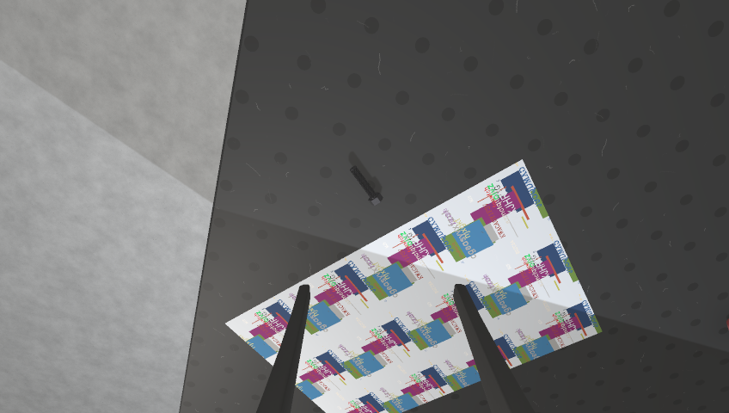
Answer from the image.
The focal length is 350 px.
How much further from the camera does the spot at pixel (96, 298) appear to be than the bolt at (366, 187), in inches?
43.4
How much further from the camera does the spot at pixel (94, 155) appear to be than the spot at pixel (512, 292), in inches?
30.8
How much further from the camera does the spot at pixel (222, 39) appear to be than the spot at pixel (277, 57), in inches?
28.7
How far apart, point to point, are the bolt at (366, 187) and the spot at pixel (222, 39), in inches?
35.9
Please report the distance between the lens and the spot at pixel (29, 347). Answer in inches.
58.1
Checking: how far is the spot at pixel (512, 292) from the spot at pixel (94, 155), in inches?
50.5
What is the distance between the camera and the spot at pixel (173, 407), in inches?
65.6
